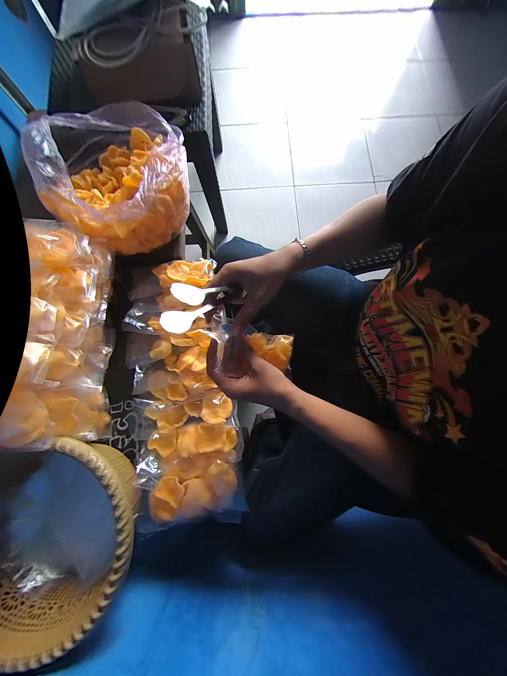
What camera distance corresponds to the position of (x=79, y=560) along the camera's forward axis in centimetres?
35.0

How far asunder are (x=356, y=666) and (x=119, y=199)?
80.2 cm

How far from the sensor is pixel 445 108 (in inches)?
44.67

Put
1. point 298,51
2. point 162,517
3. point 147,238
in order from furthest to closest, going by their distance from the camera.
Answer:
point 298,51
point 147,238
point 162,517

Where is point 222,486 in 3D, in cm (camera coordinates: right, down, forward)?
(-5.5, 26.3, 38.1)

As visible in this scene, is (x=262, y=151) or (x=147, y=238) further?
(x=262, y=151)

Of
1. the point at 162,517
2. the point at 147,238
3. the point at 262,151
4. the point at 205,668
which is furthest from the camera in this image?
the point at 262,151

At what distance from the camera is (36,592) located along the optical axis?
1.054ft

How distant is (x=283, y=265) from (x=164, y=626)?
54.1 centimetres

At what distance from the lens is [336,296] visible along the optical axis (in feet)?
1.449

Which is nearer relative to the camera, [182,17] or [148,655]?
[148,655]

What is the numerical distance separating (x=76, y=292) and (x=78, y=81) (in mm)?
781

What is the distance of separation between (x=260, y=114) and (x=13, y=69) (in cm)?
117.2

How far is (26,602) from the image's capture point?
0.310 metres

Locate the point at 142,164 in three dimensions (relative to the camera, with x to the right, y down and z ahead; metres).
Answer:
(-0.235, -0.365, 0.451)

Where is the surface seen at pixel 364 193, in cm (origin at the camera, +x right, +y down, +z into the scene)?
(56.0, -72.8, 107.8)

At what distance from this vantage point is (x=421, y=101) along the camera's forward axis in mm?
1096

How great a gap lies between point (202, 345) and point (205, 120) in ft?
2.111

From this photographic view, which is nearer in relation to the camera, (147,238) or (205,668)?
(205,668)

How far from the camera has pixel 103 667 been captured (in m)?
0.268

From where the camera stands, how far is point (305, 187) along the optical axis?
1.034 metres

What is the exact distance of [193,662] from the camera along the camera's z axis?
272 millimetres
